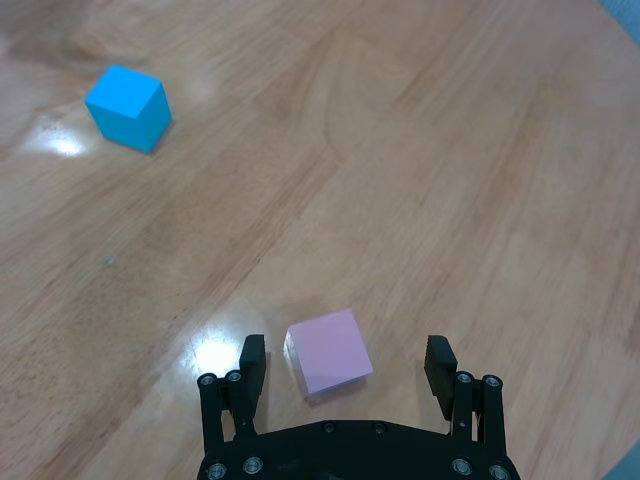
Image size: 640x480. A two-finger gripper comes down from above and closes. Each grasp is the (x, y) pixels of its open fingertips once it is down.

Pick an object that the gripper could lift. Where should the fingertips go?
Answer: [[86, 120], [180, 124]]

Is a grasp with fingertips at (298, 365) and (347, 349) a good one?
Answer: No

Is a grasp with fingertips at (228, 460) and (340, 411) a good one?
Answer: No

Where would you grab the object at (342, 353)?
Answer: [[270, 374], [373, 341]]

